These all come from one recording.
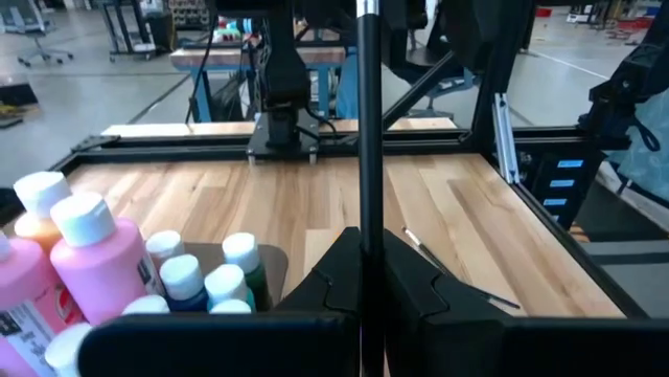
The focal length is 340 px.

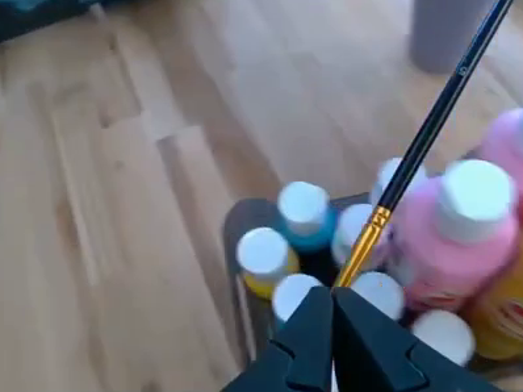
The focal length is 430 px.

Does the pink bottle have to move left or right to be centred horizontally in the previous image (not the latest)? right
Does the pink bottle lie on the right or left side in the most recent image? right
